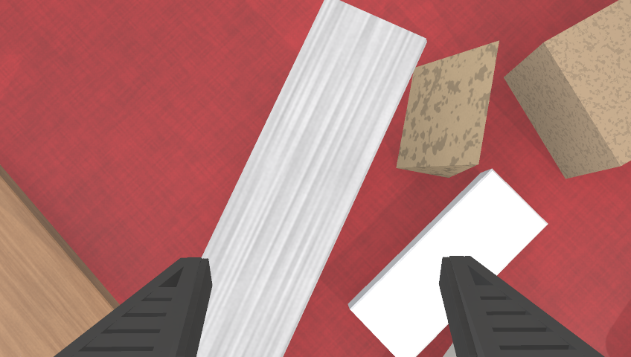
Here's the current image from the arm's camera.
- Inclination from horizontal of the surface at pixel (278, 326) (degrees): 0
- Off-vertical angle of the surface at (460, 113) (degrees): 25
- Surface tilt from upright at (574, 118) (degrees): 0
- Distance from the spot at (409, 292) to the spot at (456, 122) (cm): 6
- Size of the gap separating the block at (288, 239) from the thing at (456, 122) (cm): 1
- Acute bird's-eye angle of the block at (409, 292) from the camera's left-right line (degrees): 44
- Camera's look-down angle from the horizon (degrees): 84
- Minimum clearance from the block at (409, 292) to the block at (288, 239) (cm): 2
